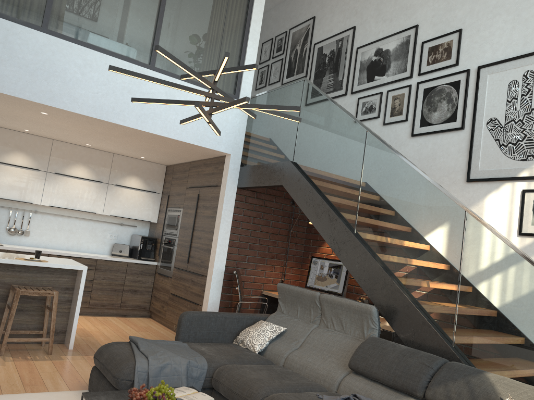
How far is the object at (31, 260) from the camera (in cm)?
467.7
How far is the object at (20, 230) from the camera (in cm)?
655.8
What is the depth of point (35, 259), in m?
4.637
